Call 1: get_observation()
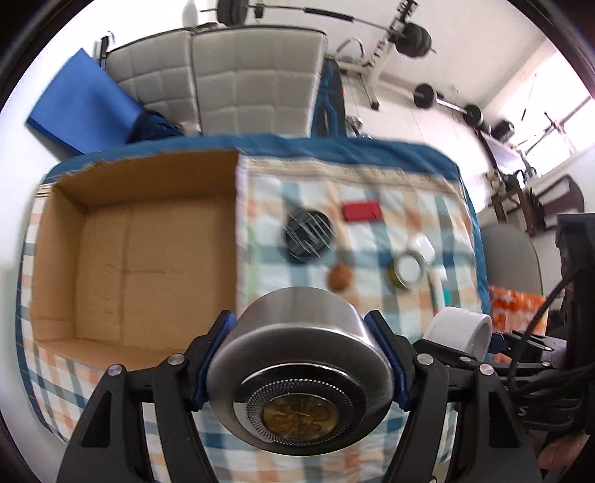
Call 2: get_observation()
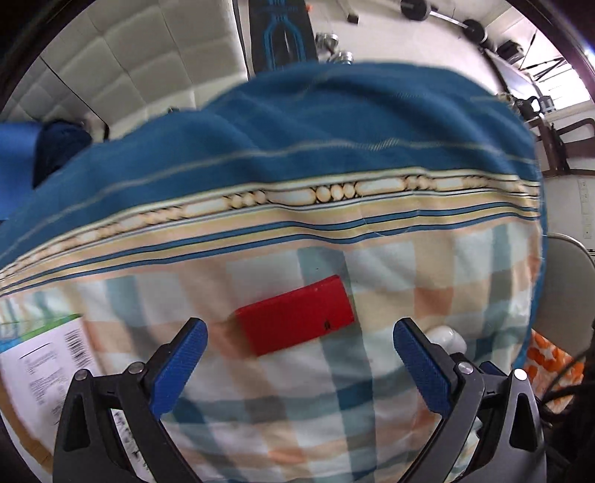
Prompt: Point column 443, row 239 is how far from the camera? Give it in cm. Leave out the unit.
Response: 11.6

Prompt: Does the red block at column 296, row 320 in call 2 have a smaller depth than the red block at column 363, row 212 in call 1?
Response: yes

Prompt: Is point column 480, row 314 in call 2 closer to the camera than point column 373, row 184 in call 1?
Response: yes

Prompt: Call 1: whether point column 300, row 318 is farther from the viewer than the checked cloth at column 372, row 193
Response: no

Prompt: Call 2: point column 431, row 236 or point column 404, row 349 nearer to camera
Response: point column 404, row 349

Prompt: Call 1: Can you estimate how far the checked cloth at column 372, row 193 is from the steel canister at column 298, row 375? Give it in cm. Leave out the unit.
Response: 35.3

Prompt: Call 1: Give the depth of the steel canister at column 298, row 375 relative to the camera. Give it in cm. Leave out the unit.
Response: 6.4

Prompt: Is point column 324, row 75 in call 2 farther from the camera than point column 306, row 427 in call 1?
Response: yes

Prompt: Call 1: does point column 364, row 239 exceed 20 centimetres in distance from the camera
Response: yes

